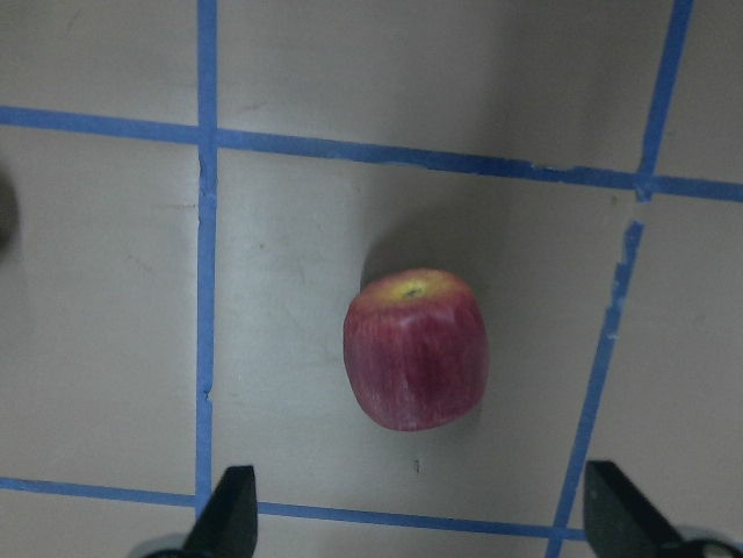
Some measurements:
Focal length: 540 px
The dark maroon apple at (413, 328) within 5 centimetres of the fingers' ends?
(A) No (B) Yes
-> A
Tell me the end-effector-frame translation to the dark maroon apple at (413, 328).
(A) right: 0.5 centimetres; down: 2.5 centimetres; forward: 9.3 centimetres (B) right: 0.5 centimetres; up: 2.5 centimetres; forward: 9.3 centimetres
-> B
